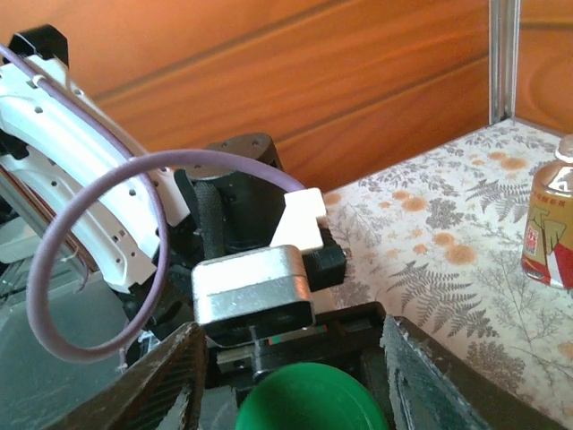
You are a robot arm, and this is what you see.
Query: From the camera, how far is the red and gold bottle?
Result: ~39.4 centimeters
